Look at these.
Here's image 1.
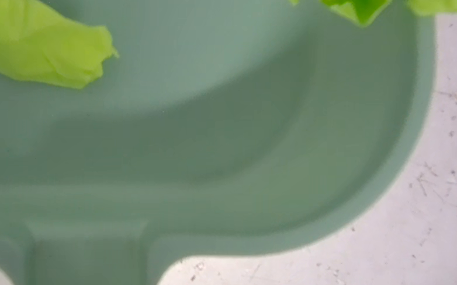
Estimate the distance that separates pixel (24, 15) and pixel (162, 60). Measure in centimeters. 3.6 centimeters.
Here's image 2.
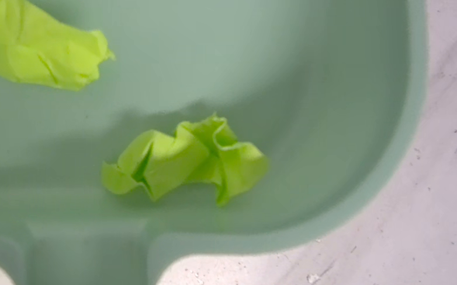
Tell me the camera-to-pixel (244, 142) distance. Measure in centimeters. 11.3 centimeters.
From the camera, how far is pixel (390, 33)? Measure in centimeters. 10.0 centimeters.
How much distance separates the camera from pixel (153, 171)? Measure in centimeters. 9.9 centimeters.
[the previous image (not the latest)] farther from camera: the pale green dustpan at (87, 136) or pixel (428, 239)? Pixel (428, 239).
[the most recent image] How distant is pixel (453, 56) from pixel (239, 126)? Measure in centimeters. 24.4 centimeters.
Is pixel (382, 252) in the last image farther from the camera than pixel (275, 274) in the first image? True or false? True.
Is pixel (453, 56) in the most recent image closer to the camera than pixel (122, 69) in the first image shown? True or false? False.
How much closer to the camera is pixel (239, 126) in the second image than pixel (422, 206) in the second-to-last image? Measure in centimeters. 4.9 centimeters.
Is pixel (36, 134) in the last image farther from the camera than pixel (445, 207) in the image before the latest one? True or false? False.
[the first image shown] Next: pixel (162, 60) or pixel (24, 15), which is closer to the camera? Pixel (24, 15).
